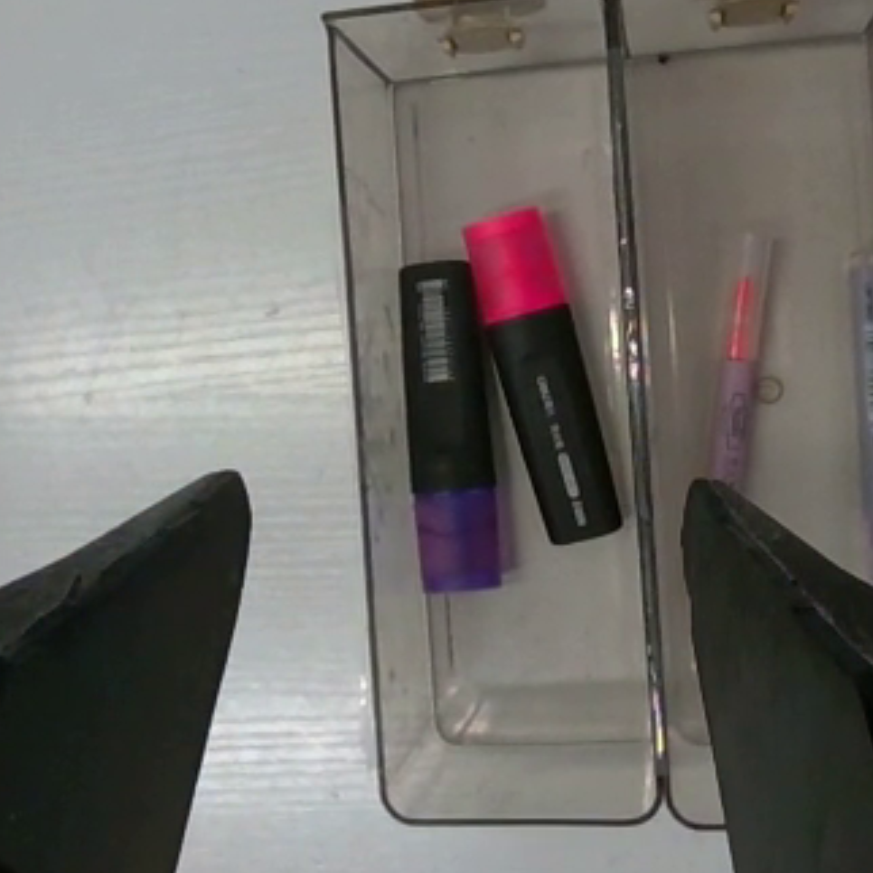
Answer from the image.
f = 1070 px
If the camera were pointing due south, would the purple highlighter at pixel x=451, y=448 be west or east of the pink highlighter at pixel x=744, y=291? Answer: East.
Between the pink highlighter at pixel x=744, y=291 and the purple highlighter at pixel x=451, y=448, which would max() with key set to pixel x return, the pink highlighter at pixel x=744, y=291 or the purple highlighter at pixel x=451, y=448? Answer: The pink highlighter.
